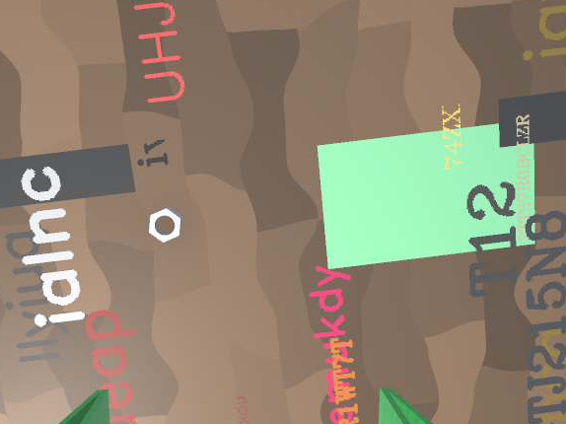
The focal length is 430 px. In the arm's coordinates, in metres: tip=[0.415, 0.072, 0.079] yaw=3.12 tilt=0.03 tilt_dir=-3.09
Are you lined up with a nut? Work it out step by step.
Nut: at (161, 234)
Going straight down, the gripper lands at: (237, 295)
Offset right in the picture: about -0.040 m
Offset up in the picture: about 0.037 m
Picture right, in the arm's axes = (cos(yaw), sin(yaw)) = (cos(3.12), sin(3.12)) = (-1.000, 0.022)
Picture up, in the arm's axes = (-sin(yaw), cos(yaw)) = (-0.022, -1.000)
Move = offset right * picture right + offset up * picture up = -0.040 * (-1.000, 0.022) + 0.037 * (-0.022, -1.000) = (0.039, -0.038) m
Goal = tip + move = (0.415, 0.072) + (0.039, -0.038) = (0.454, 0.034) m
Length of the move = sqrt(0.039^2 + (-0.038)^2) = 0.054 m
Lined up (within 0.02 m)? 0.054 >= 0.02, so no
